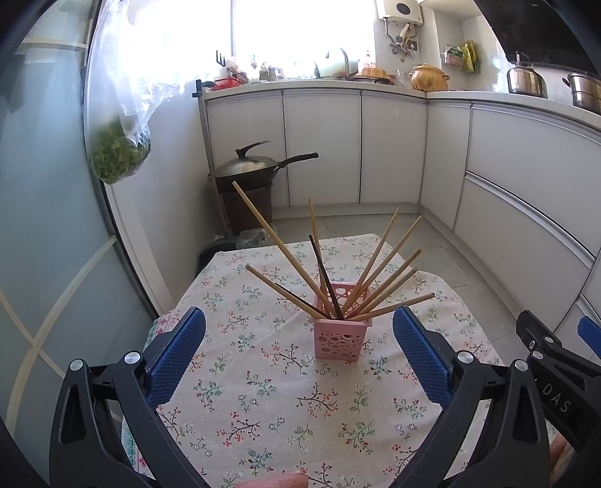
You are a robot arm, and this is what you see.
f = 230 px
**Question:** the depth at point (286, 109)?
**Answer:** Estimated at 101.7 cm.

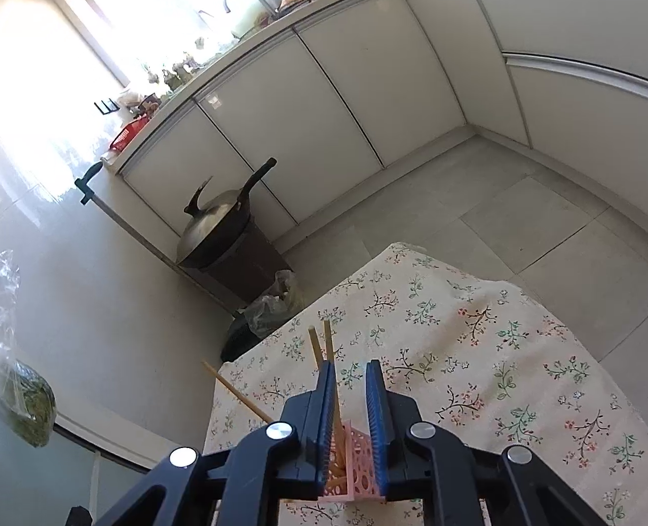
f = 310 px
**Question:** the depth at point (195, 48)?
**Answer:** Estimated at 121.9 cm.

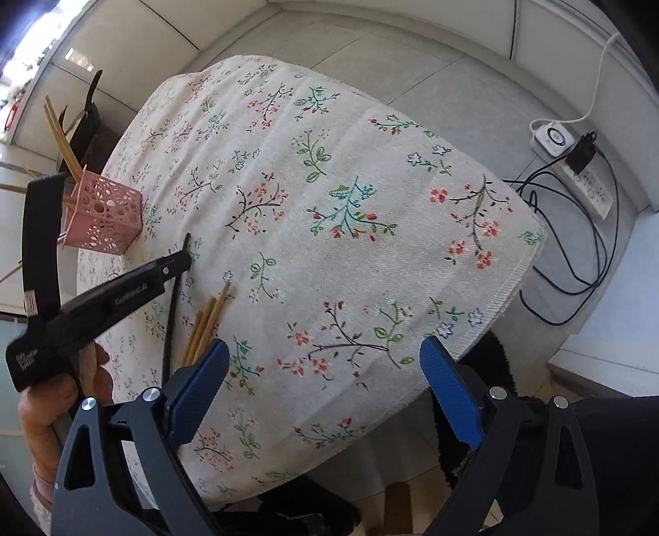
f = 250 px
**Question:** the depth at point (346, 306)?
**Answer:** Estimated at 14.6 cm.

